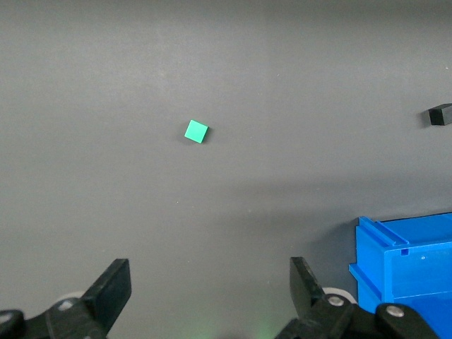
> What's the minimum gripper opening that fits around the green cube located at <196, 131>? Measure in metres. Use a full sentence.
The real width of the green cube located at <196, 131> is roughly 0.036 metres.
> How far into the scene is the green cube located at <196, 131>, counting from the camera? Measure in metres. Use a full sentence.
The distance from the camera to the green cube located at <196, 131> is 0.539 metres.
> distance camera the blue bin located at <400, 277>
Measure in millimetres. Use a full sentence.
Relative to the camera, the blue bin located at <400, 277> sits at a depth of 639 millimetres.
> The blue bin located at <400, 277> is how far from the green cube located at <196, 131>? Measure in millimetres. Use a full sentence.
The vector from the green cube located at <196, 131> to the blue bin located at <400, 277> has a length of 581 millimetres.
